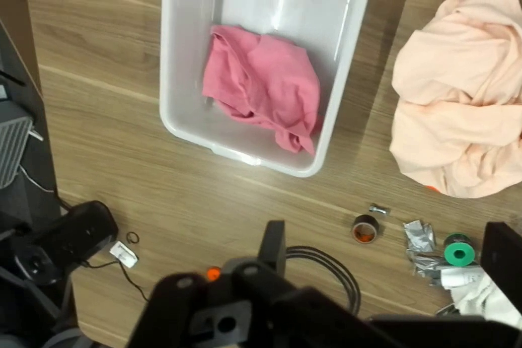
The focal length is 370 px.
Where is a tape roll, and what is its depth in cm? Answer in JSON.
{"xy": [365, 228], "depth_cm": 68.2}
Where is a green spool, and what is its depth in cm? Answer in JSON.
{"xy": [459, 250], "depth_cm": 64.2}
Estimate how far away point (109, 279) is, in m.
0.971
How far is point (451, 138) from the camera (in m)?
0.526
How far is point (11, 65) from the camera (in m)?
1.667
